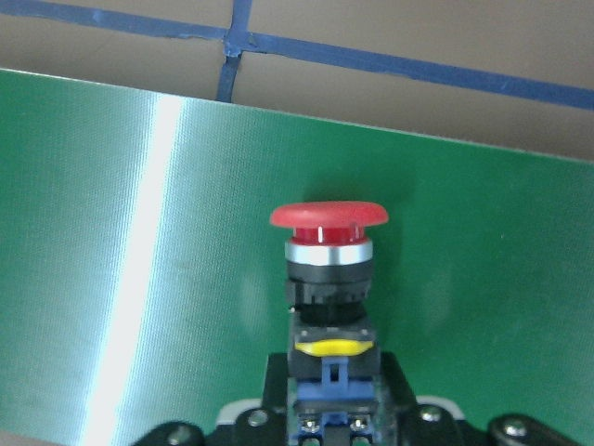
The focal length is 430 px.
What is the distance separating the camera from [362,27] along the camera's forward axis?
22.5 centimetres

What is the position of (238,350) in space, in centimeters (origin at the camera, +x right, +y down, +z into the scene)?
(-2.6, 5.2, 17.1)

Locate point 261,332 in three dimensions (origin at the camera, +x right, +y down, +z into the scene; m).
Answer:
(-0.016, 0.044, 0.170)

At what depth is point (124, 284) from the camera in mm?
173

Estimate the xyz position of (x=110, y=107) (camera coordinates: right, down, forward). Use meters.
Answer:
(-0.075, -0.044, 0.168)

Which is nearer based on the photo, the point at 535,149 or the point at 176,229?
the point at 176,229

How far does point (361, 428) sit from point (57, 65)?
0.790ft

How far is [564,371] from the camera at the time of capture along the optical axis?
0.16m

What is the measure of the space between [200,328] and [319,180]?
7.6 cm

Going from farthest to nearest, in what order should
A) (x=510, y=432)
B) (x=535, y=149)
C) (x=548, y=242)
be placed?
(x=535, y=149)
(x=548, y=242)
(x=510, y=432)

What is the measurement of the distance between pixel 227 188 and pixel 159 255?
0.128ft

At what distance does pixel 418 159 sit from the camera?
0.16 metres

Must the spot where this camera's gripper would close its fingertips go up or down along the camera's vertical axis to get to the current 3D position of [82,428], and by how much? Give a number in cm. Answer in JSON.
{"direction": "down", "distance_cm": 2.6}

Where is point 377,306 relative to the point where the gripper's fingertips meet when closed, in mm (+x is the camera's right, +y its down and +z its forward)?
(18, -27, 8)

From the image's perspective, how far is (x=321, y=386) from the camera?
0.455ft

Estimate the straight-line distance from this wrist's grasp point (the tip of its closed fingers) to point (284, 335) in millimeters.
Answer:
25

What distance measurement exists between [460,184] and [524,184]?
0.92 inches

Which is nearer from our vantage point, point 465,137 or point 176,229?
point 176,229

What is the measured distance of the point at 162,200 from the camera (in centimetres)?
17.0

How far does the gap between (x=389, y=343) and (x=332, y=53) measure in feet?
0.49

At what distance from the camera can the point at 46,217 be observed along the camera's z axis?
0.17m

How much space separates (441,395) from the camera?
166 mm

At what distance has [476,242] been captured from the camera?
0.534 feet

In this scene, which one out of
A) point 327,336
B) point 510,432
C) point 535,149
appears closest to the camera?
point 510,432

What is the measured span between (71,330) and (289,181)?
109mm

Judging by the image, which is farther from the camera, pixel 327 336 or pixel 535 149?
pixel 535 149

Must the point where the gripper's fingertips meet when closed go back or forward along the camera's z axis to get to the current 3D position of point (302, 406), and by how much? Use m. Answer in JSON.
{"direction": "back", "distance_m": 0.025}
